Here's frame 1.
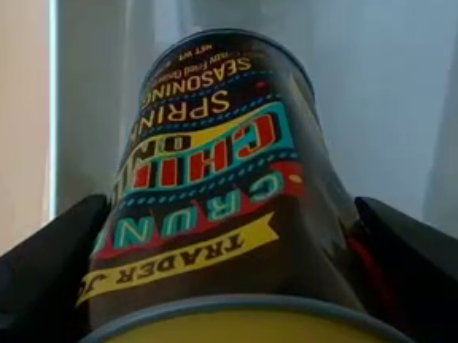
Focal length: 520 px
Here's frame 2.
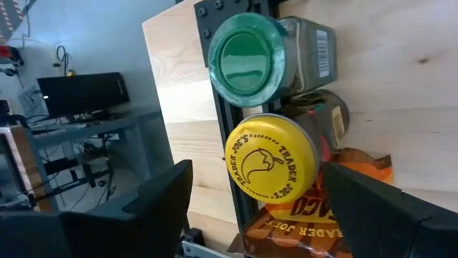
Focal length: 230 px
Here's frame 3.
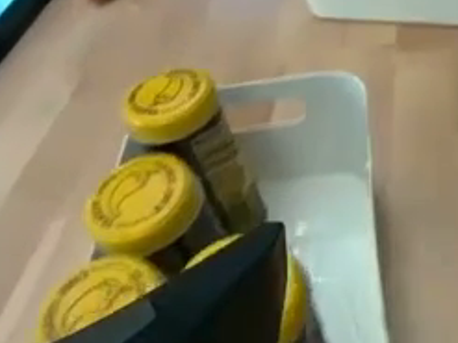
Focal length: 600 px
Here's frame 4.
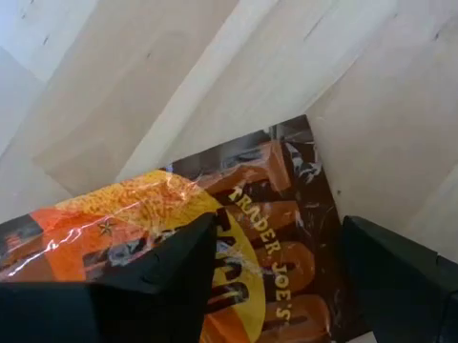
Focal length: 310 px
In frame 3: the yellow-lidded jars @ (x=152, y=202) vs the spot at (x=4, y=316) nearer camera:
The yellow-lidded jars @ (x=152, y=202)
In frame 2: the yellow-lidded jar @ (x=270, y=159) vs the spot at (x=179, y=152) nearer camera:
The yellow-lidded jar @ (x=270, y=159)
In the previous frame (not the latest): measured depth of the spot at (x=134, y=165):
28.7 centimeters
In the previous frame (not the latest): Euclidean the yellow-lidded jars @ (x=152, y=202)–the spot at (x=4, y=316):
18.6 centimeters
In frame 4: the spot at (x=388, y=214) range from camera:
10.0 centimeters
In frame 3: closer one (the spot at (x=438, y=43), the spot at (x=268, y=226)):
The spot at (x=268, y=226)
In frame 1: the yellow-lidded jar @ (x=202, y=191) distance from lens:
7.8 centimeters
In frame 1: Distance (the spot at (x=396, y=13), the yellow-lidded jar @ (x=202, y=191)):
14.6 centimeters
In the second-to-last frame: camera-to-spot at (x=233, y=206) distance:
35.3 centimeters
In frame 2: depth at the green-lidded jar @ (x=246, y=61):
10.9 centimeters
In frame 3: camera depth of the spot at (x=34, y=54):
63.4 centimeters
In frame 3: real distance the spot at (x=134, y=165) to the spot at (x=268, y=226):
19.0 centimeters
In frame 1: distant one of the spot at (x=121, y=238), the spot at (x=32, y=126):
The spot at (x=32, y=126)
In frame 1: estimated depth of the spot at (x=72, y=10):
18.5 centimeters
